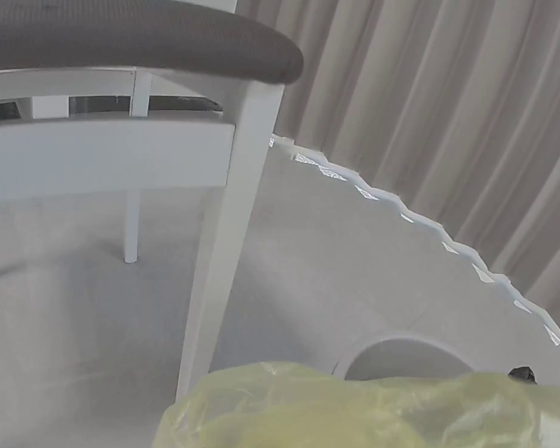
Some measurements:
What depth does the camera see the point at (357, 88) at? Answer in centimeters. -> 142.5
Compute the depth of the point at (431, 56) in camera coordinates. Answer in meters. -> 1.181
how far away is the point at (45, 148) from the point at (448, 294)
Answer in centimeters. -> 104.0
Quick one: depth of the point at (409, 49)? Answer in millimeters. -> 1270
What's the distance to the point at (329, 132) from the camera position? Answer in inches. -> 63.7
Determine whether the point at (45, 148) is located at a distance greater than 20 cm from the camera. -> no
